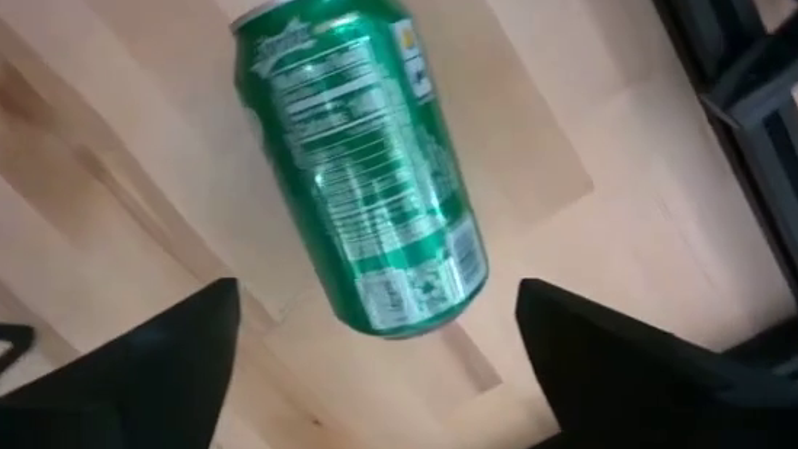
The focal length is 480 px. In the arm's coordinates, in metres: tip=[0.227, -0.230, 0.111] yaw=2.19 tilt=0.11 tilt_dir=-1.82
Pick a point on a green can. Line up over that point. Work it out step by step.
Green can: pixel (335, 83)
Spot straight below the gripper: (389, 239)
Offset right in the picture ≈ -0.017 m
Offset up in the picture ≈ 0.049 m
Picture right, in the arm's axes = (cos(yaw), sin(yaw)) = (cos(2.19), sin(2.19)) = (-0.580, 0.814)
Picture up, in the arm's axes = (-sin(yaw), cos(yaw)) = (-0.814, -0.580)
Move = offset right × picture right + offset up × picture up = -0.017 × (-0.580, 0.814) + 0.049 × (-0.814, -0.580) = (-0.030, -0.042) m
Target = tip + move = (0.227, -0.230) + (-0.030, -0.042) = (0.197, -0.272) m
Length of the move = √((-0.030)² + (-0.042)²) = 0.052 m
Lined up before the move (within 0.02 m)? 0.052 ≥ 0.02, so no
